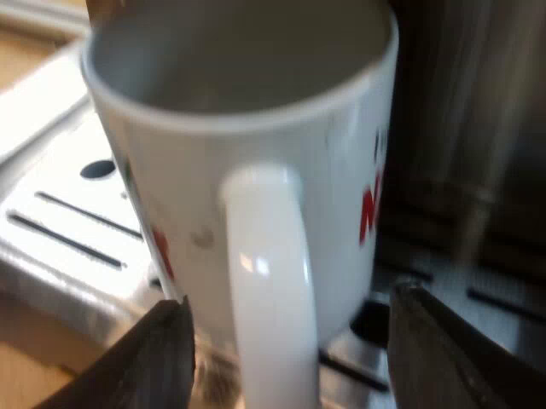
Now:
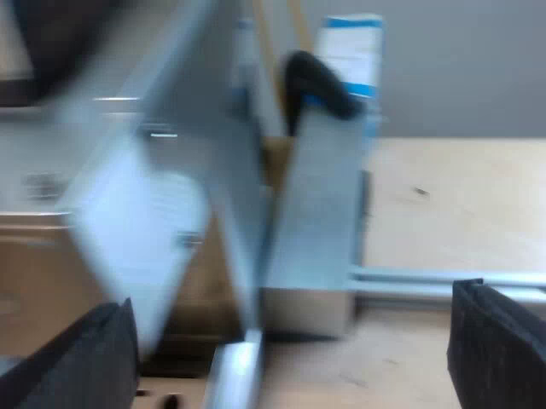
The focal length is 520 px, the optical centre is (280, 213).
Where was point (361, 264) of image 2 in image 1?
out of view
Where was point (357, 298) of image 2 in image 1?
out of view
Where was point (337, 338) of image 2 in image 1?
out of view
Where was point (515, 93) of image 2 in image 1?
out of view
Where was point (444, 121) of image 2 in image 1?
out of view
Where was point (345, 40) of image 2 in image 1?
out of view
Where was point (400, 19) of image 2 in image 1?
out of view
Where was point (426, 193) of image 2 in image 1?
out of view
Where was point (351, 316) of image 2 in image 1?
out of view
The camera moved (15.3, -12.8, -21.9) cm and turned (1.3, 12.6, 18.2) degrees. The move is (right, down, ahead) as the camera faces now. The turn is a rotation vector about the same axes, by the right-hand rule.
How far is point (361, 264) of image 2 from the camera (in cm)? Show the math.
Same point in image 1: out of view, so can't triangulate
Depth ≈ 55.8 cm
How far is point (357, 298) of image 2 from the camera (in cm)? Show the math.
Same point in image 1: out of view, so can't triangulate
Depth ≈ 51.2 cm
